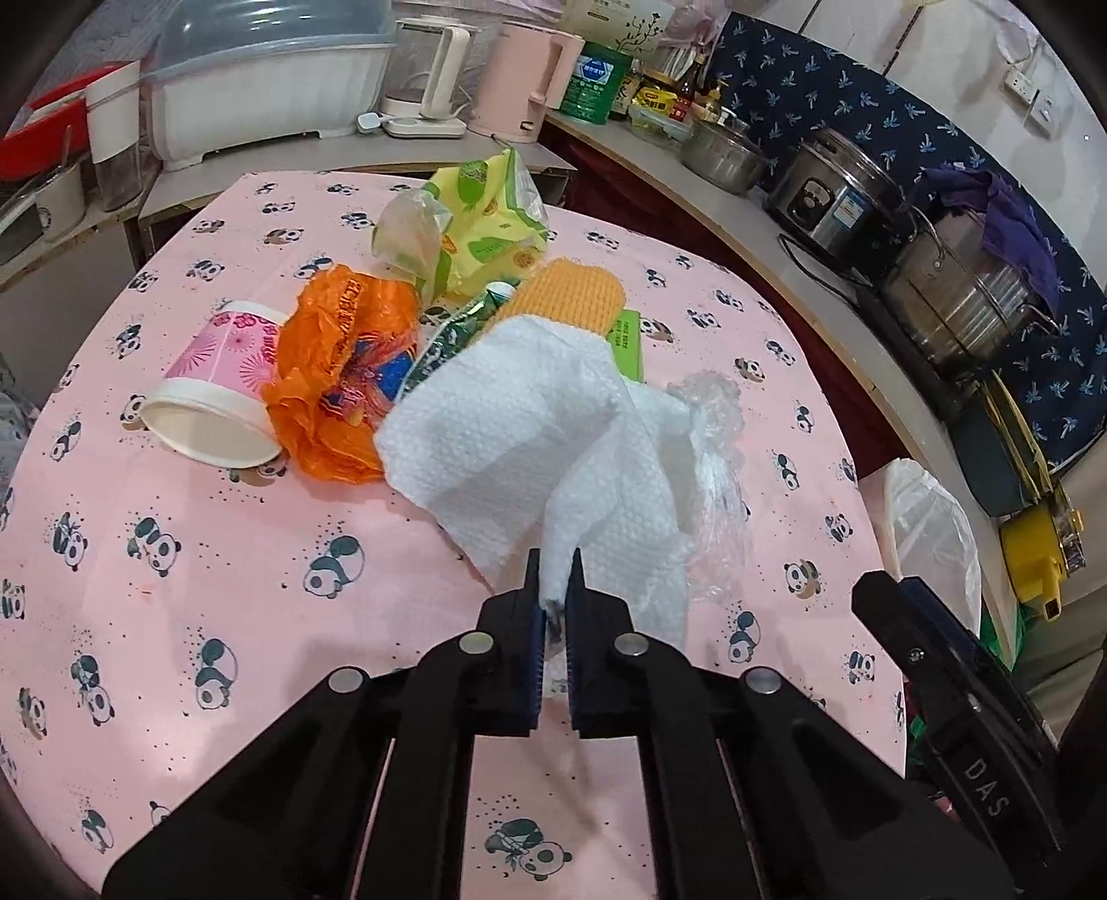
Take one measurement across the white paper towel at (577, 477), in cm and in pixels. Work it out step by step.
Real size ≈ 12.3 cm
Opposite edges: (491, 585), (650, 387)
Size in the image = √((650 - 491)² + (585 - 387)²) = 254 px
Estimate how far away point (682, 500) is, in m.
0.203
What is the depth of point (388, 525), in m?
0.186
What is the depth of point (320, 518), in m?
0.177
